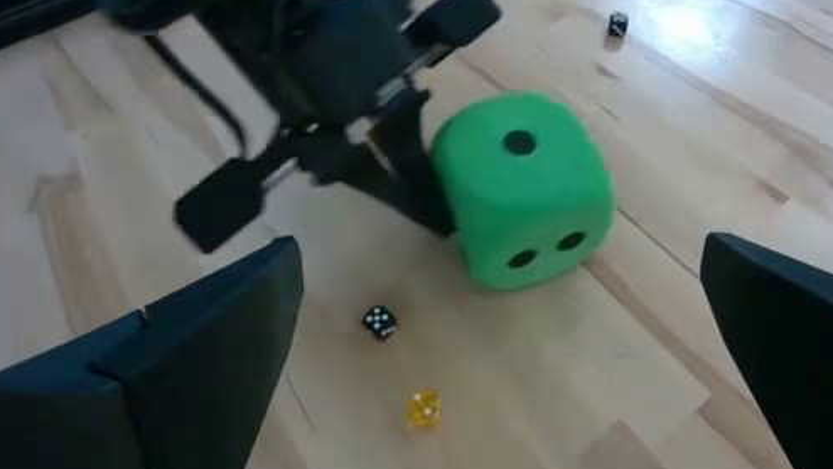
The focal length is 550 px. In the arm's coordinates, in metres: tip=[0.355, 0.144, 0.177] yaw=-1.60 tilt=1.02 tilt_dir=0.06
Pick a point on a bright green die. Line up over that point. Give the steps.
Bright green die: at (515, 157)
Going straight down, the gripper lands at: (542, 457)
Offset right in the picture ≈ -0.002 m
Offset up in the picture ≈ 0.118 m
Picture right, in the arm's axes = (cos(yaw), sin(yaw)) = (cos(-1.60), sin(-1.60)) = (-0.029, -1.000)
Picture up, in the arm's axes = (-sin(yaw), cos(yaw)) = (1.000, -0.029)
Move = offset right × picture right + offset up × picture up = -0.002 × (-0.029, -1.000) + 0.118 × (1.000, -0.029) = (0.118, -0.001) m
New position = tip + move = (0.355, 0.144) + (0.118, -0.001) = (0.473, 0.143) m
Length of the move = √(0.118² + (-0.001)²) = 0.118 m
Lined up to begin with (within 0.02 m)? 0.118 ≥ 0.02, so no
